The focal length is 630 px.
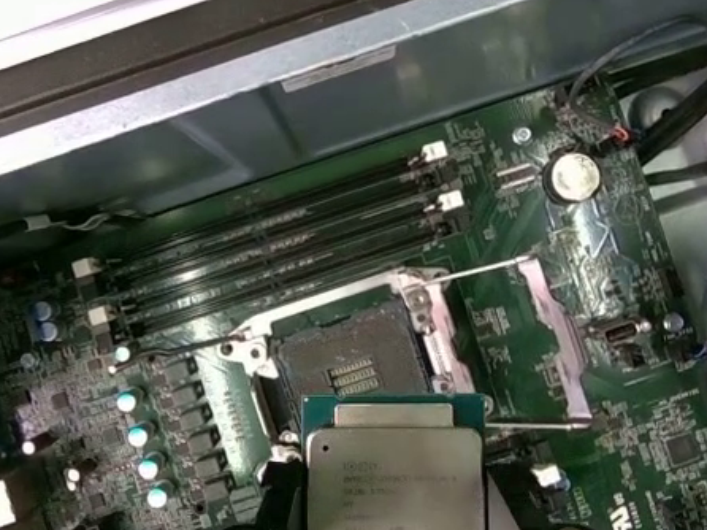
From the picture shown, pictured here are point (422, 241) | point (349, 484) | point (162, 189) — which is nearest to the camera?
point (349, 484)

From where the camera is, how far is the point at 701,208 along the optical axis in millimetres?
277

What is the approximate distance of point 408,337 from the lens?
0.26 meters

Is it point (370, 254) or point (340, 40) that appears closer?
point (340, 40)

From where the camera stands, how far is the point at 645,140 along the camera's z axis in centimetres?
27.2

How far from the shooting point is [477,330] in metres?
0.26

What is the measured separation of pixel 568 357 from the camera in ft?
0.86

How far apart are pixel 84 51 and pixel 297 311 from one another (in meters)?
0.16

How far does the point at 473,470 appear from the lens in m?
0.14

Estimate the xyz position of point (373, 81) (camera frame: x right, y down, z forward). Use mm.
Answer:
(6, -52, 176)

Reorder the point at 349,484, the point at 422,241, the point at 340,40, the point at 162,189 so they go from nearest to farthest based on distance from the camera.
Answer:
the point at 340,40, the point at 349,484, the point at 162,189, the point at 422,241

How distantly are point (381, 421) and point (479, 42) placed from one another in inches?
3.99

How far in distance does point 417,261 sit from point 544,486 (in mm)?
102

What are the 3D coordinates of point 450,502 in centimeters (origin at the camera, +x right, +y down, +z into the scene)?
(2.2, 5.4, 14.3)

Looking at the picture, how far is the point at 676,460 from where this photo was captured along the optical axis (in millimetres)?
263

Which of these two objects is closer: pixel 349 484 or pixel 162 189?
pixel 349 484

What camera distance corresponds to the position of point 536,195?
0.863 feet

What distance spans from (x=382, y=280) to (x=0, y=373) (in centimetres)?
16.8

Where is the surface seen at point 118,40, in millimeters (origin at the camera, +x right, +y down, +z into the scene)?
(-44, -42, 115)

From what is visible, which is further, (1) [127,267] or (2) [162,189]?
(1) [127,267]

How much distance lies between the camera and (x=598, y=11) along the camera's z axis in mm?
171

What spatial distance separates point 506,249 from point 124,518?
7.76 inches
